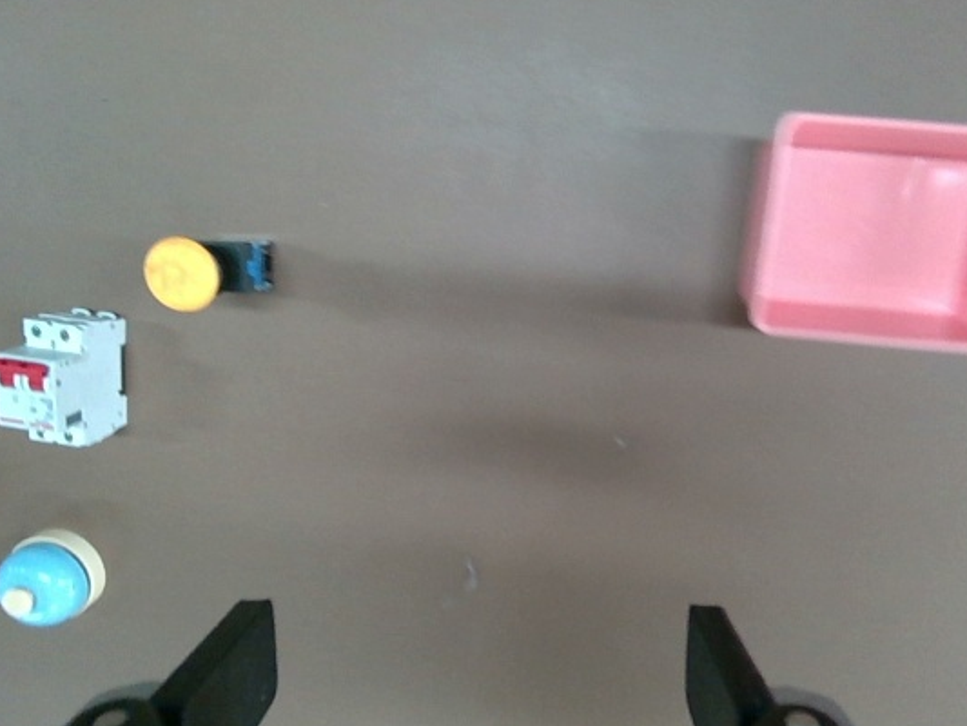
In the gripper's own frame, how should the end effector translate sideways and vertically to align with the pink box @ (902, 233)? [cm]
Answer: Right 23.3 cm / up 11.0 cm.
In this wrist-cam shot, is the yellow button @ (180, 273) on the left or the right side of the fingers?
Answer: Left.
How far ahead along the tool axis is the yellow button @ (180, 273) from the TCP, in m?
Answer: ~0.215 m.
